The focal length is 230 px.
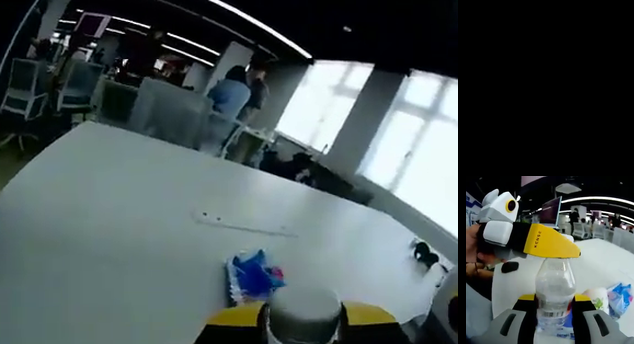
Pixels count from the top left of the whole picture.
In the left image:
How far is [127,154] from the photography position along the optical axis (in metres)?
0.694

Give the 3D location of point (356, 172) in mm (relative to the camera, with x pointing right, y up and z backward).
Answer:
(1582, 26, -2595)

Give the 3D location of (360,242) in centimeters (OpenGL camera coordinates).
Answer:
(48.2, -25.8, -72.7)

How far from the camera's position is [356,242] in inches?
27.86

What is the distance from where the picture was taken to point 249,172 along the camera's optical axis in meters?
1.065

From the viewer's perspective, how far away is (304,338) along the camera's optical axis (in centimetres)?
7.7

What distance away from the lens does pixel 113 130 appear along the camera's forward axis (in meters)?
0.861

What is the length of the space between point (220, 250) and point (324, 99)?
3801mm

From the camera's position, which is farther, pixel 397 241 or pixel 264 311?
pixel 397 241

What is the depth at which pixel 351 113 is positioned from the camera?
294.6 cm

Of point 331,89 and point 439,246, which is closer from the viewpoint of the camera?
point 439,246

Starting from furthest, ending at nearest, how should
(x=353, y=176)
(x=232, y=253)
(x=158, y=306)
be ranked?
1. (x=353, y=176)
2. (x=232, y=253)
3. (x=158, y=306)

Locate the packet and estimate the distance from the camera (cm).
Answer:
(256, 274), 32.2 cm

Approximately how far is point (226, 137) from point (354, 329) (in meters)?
1.933

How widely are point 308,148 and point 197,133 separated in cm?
266.8

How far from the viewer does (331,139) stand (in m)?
3.196

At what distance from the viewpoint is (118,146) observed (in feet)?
2.370

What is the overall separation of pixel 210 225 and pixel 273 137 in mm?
3028
